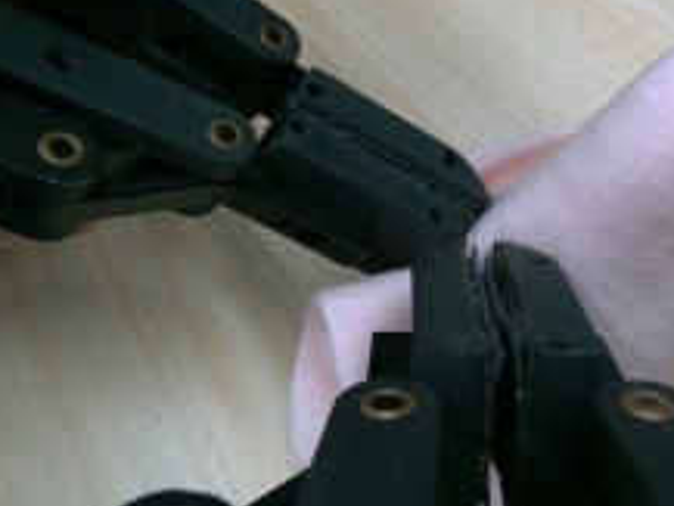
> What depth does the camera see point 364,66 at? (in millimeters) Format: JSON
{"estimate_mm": 176}
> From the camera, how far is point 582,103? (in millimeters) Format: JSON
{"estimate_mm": 153}
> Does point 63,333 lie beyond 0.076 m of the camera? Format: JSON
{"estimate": true}
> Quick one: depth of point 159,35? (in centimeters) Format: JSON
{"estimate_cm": 11.7}
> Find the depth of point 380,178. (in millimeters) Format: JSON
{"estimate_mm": 111}
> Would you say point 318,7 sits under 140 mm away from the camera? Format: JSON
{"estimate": false}
